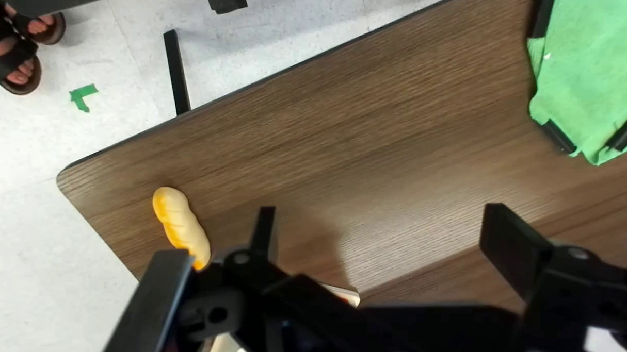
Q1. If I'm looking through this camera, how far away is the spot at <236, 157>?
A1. 37.2 cm.

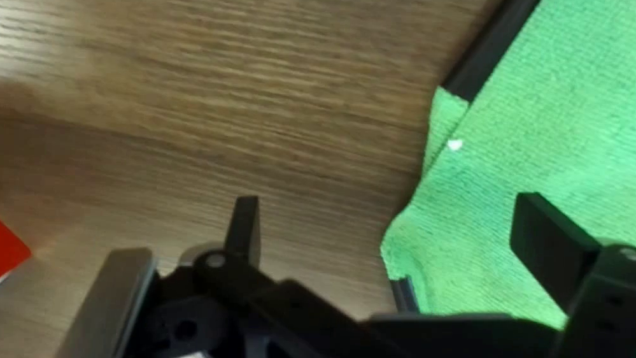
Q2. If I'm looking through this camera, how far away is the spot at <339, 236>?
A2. 22.7 cm.

